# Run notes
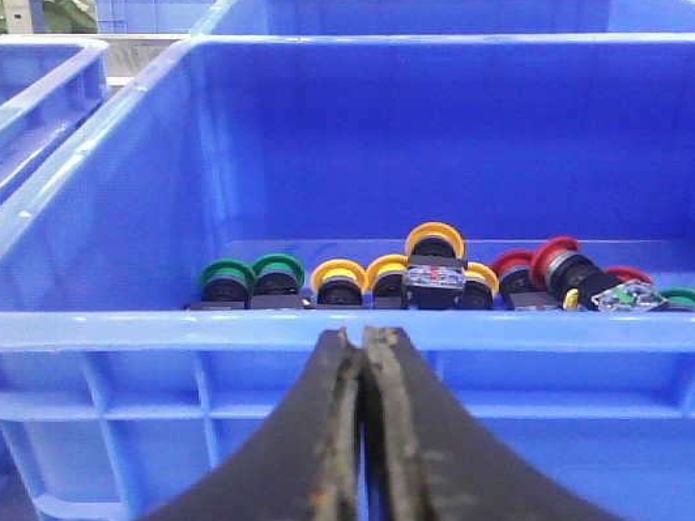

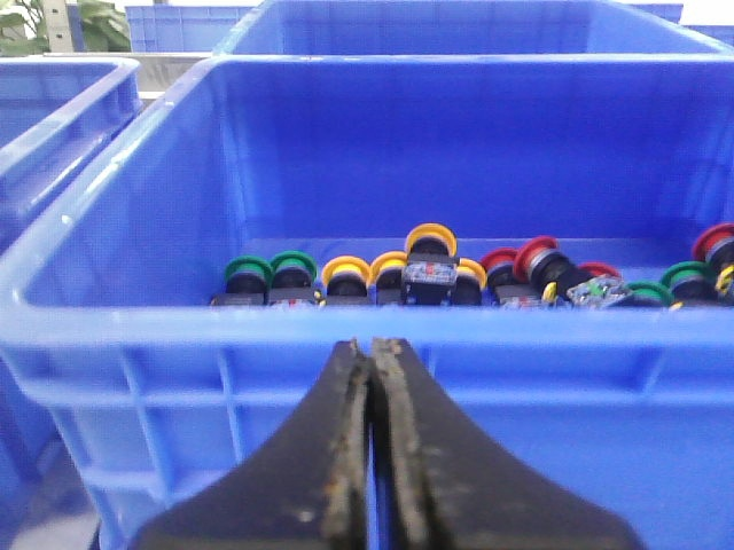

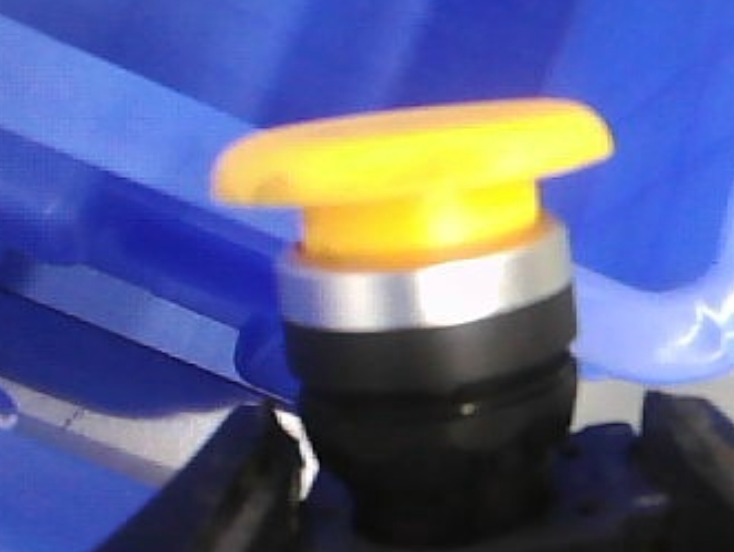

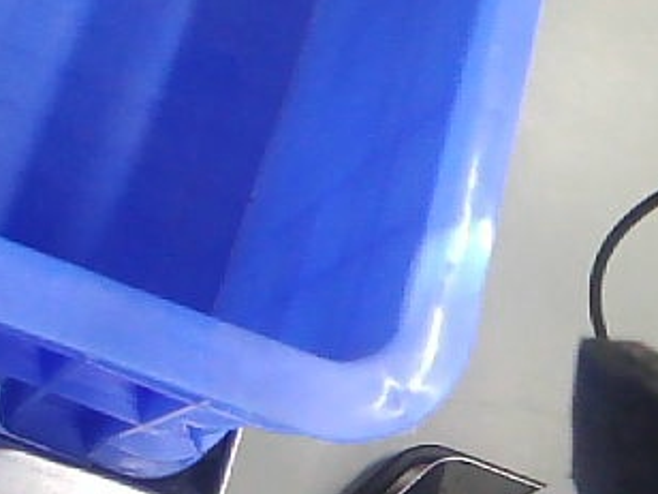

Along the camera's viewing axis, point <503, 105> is 23cm out.
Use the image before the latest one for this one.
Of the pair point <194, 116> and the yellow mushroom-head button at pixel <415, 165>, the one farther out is point <194, 116>.
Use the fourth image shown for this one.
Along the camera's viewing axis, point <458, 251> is 22cm out.
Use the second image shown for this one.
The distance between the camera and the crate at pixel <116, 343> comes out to 17cm.
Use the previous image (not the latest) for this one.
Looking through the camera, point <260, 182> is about 10cm away.
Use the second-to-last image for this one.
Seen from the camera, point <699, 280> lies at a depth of 18cm.
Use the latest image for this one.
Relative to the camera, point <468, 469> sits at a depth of 114cm.
